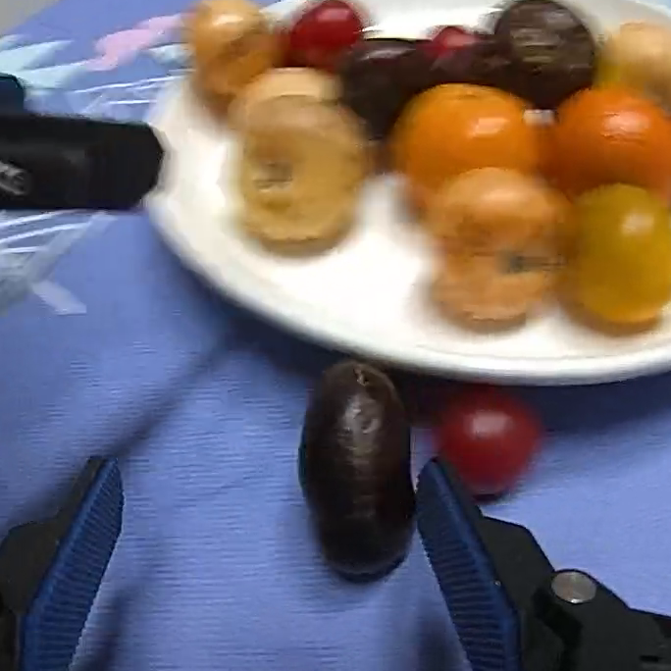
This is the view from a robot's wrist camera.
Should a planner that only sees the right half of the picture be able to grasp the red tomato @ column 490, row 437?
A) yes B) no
A
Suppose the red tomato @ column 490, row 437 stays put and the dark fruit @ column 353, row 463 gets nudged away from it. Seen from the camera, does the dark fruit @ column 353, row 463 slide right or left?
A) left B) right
A
